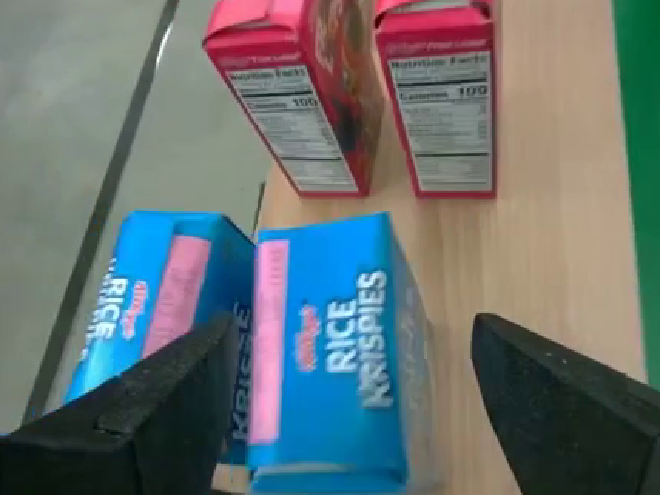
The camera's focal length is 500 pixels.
From the viewpoint of this photo, the spot at x=341, y=241 is 0.136 m away.
From the viewpoint of this photo, the spot at x=181, y=420 is 0.073 m away.
From the viewpoint of this photo, the spot at x=440, y=335 is 0.242 m away.
From the viewpoint of this photo, the spot at x=30, y=33 is 2.317 m away.
